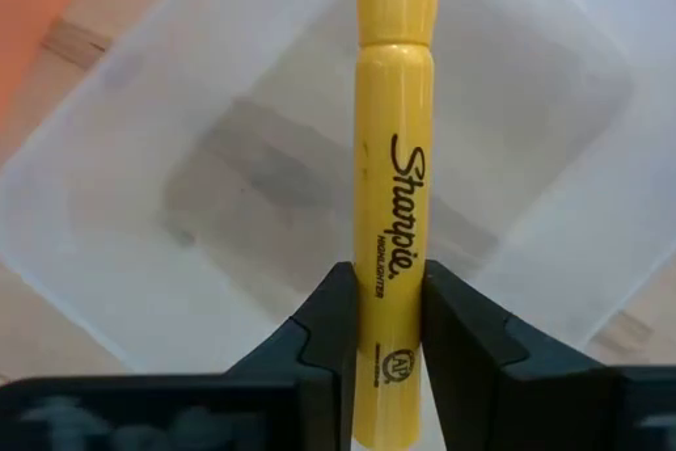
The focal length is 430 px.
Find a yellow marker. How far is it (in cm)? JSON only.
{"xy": [398, 0], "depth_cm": 8.4}
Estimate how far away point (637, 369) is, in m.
0.038
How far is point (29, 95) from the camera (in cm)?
16.0
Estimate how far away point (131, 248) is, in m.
0.165
